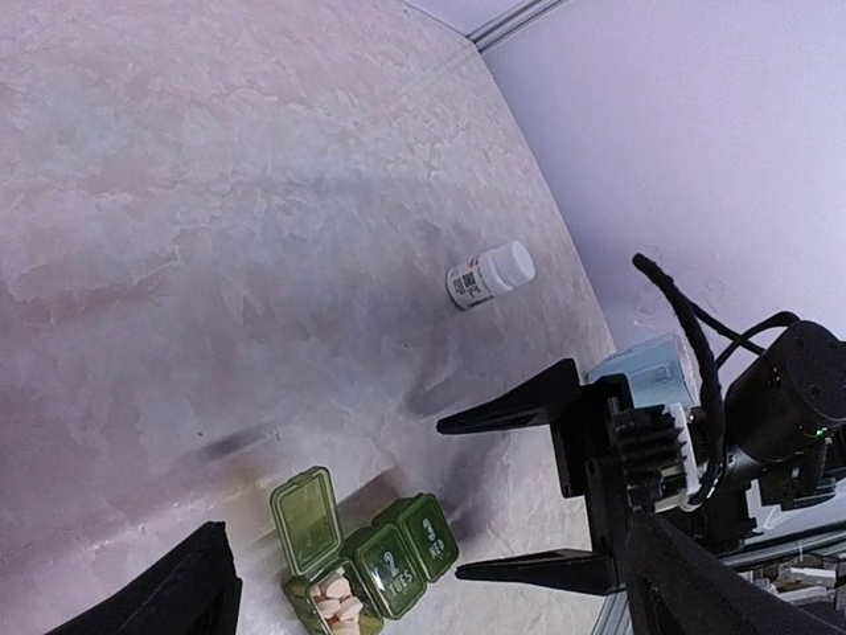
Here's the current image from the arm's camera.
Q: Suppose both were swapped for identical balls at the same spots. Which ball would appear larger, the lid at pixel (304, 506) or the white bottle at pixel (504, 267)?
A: The lid.
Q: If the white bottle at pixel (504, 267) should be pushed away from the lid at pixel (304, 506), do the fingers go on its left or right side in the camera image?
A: Left.
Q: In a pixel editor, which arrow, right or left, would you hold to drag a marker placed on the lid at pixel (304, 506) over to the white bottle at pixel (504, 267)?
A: Right.
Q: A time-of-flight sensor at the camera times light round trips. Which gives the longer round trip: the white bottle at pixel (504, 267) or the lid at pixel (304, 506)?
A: The white bottle.
